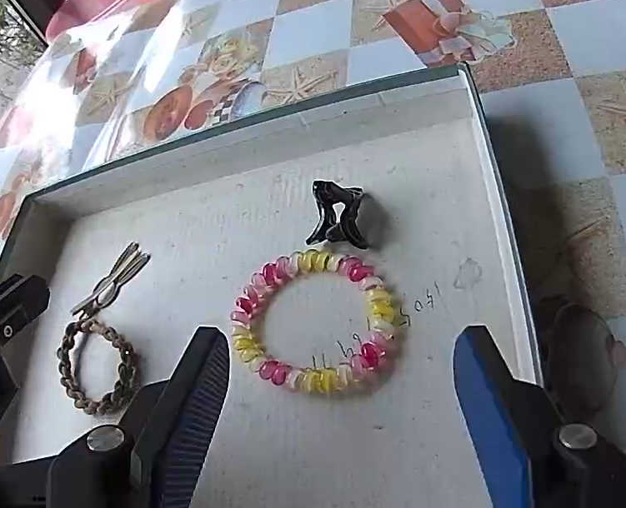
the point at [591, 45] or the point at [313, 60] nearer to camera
The point at [591, 45].
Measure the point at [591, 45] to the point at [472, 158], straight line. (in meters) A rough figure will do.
approx 0.10 meters
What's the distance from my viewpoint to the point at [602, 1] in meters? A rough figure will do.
About 0.24 meters.
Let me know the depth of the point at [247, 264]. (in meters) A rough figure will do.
Approximately 0.24 meters.
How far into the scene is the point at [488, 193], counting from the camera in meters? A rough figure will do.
The point at [488, 193] sits about 0.21 meters away.
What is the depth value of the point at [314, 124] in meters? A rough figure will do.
0.25 meters.
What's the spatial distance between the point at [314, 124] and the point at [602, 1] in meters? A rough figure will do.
Around 0.19 meters.
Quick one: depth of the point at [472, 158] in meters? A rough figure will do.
0.23 meters from the camera.
